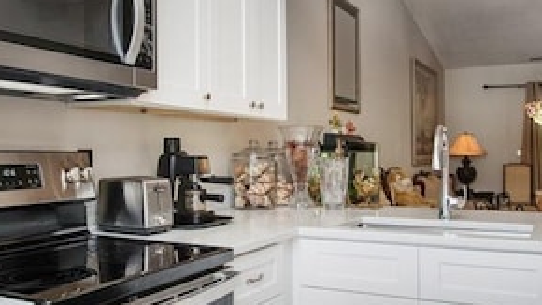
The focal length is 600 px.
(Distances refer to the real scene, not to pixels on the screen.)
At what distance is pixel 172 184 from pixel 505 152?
7137mm

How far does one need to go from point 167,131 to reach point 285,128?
77 centimetres

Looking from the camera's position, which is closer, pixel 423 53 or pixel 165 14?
pixel 165 14

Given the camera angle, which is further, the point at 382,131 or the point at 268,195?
the point at 382,131

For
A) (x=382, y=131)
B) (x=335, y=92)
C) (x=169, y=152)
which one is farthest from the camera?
(x=382, y=131)

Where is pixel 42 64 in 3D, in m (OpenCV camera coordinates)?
(-0.55, -0.21, 1.40)

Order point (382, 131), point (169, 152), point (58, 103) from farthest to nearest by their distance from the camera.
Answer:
point (382, 131), point (169, 152), point (58, 103)

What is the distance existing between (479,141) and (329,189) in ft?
20.4

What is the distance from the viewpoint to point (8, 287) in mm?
1180

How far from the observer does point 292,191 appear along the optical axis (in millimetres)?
3003

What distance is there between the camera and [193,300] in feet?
4.89

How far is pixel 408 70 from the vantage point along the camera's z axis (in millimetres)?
6714

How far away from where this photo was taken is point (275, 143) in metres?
3.23

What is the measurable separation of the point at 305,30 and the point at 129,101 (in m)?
2.33

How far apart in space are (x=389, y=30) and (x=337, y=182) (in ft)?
11.8

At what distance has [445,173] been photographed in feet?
7.60

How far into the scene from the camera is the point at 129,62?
1655 mm

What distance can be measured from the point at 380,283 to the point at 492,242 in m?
0.39

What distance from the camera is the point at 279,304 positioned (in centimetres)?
211

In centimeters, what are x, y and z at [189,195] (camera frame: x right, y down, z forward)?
(-30, 16, 219)

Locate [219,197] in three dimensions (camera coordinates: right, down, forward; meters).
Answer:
(-0.20, 0.17, 2.26)

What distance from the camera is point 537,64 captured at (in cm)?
823

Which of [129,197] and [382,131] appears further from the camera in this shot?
[382,131]
